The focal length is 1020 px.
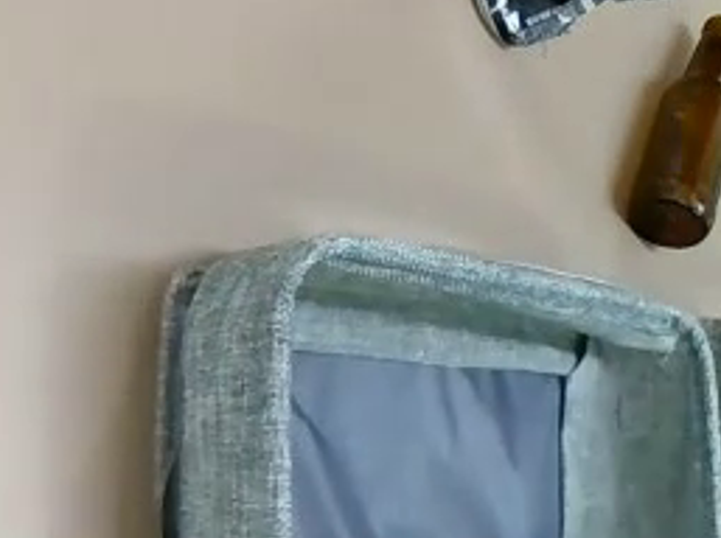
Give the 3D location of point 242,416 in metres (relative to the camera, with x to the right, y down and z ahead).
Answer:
(-0.039, 0.048, 0.332)

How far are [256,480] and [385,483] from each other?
135mm

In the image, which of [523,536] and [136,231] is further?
[523,536]

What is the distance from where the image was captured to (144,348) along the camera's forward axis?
15.62 inches

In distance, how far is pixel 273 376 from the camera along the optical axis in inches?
12.86

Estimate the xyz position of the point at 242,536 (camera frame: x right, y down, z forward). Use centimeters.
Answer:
(-4.0, 8.7, 32.6)

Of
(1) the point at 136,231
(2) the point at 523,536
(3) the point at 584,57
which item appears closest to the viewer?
(1) the point at 136,231

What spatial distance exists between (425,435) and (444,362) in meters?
0.04

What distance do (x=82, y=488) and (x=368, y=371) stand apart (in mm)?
142

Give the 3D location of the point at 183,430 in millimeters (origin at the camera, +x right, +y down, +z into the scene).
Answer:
(-65, 57, 363)

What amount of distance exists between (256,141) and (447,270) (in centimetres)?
11.3

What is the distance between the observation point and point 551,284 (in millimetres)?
436

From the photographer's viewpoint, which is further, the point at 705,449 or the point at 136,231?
the point at 705,449

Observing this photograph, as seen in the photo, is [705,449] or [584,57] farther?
[584,57]

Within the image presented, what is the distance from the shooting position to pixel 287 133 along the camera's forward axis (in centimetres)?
46.2

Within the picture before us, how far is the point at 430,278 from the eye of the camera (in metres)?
0.40

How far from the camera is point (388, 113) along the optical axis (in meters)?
0.51

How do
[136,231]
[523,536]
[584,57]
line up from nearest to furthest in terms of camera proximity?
[136,231] → [523,536] → [584,57]

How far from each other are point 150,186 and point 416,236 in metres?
0.15

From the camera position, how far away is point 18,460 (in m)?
0.35

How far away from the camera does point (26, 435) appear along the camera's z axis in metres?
0.36

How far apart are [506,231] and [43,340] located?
27.3 cm

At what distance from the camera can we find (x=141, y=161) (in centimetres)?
41.1
